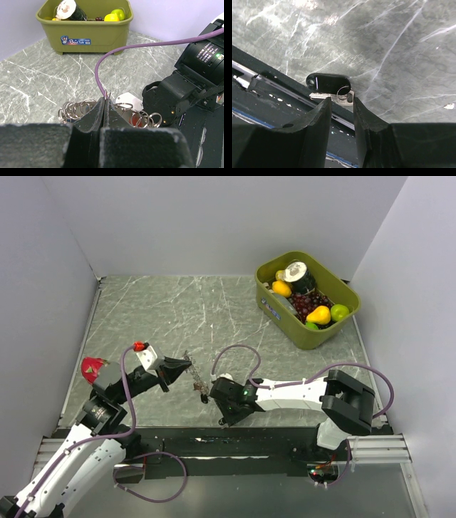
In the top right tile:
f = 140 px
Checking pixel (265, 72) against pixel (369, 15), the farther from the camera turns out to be pixel (265, 72).
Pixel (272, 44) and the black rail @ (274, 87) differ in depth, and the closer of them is pixel (272, 44).
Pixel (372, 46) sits 12.0 centimeters from the camera.
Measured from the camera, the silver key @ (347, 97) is 15.3 centimeters away.
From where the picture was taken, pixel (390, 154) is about 3.6 centimeters away.
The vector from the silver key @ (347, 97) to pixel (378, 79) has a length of 3.9 centimeters.
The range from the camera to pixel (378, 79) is 13.8 centimeters.
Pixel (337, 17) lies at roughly 11.2 centimeters from the camera.
